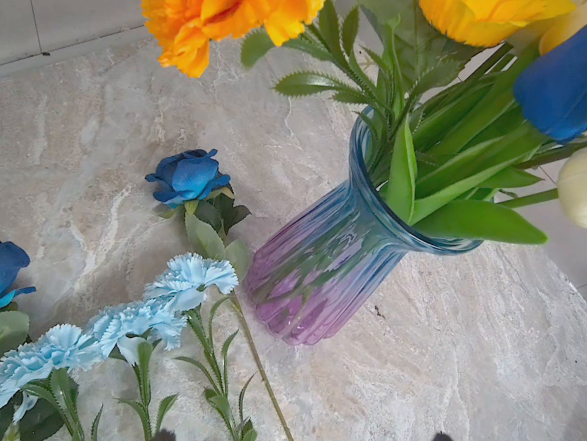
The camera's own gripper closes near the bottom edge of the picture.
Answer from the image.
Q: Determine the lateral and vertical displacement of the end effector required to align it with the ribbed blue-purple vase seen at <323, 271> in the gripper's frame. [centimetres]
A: 1.2 centimetres right / 8.6 centimetres down
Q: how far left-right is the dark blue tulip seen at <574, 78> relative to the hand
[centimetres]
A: 10.5 centimetres right
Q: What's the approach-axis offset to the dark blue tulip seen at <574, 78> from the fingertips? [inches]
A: 4.0 inches
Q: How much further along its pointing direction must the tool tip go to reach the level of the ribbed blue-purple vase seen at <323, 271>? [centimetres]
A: 18.7 centimetres
